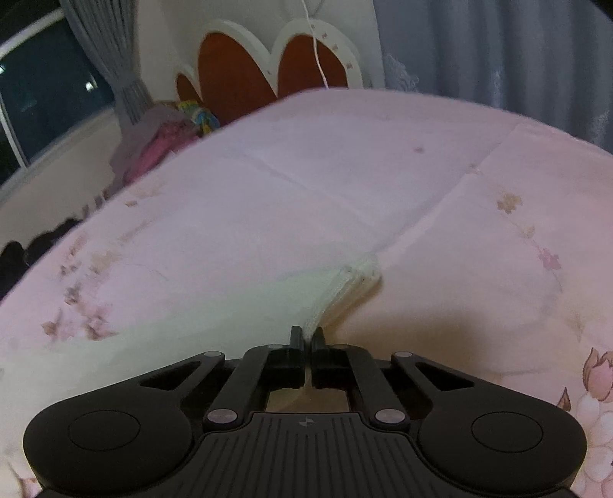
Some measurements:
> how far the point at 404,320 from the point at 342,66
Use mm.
778
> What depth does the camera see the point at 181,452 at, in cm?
4.2
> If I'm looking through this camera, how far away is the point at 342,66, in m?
0.669
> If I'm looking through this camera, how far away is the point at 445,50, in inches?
16.5
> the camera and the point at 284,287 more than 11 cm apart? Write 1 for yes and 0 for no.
1
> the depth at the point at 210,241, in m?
0.276
